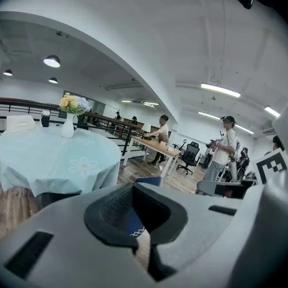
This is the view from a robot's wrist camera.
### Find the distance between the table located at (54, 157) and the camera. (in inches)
~10.6 inches

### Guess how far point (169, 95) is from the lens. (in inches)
~129.7 inches

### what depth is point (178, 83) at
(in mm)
~3301 millimeters

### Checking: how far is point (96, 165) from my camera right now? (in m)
~0.375 meters

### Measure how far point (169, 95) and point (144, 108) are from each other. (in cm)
~296.6 centimeters

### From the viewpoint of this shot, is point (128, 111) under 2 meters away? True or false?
False

